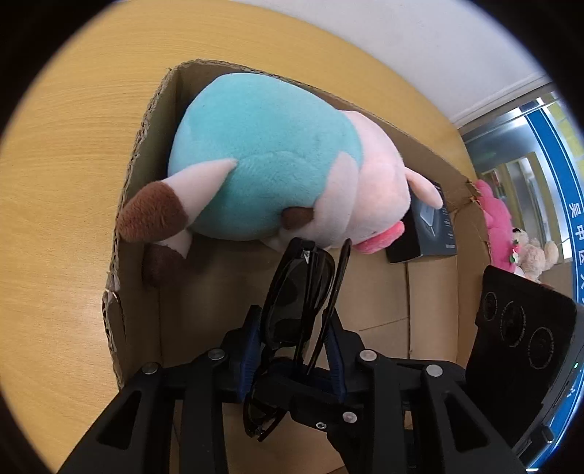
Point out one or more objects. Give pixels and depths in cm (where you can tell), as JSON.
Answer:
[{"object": "wooden table", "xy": [61, 182]}, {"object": "cardboard box", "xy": [142, 175], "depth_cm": 7.8}, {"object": "black carton", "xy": [427, 233], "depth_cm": 20.2}, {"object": "black sunglasses", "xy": [295, 310], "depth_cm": 11.4}, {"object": "plush pig", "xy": [269, 171], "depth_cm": 8.8}]

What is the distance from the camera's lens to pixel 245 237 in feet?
0.410

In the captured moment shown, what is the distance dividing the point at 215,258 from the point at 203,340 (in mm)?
59

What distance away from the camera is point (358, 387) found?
2.55 inches

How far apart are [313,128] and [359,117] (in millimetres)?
54

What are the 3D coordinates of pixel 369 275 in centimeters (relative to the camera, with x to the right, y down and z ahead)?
(7.6, 2.3, 21.5)

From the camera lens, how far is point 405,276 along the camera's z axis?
24.4 centimetres

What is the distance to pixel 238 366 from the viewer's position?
7.4 centimetres

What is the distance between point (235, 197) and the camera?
0.091 metres

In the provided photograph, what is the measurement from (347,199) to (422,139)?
0.425 metres

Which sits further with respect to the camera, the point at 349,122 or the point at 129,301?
the point at 349,122

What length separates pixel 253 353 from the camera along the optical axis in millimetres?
89

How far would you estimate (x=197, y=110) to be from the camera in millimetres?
81

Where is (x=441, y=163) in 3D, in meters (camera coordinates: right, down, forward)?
(0.181, -0.110, 0.216)

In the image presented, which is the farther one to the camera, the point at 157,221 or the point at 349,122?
the point at 349,122

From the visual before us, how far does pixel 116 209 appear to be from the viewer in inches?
5.01

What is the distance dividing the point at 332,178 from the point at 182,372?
10.4 centimetres

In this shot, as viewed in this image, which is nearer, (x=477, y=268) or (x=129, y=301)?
(x=129, y=301)
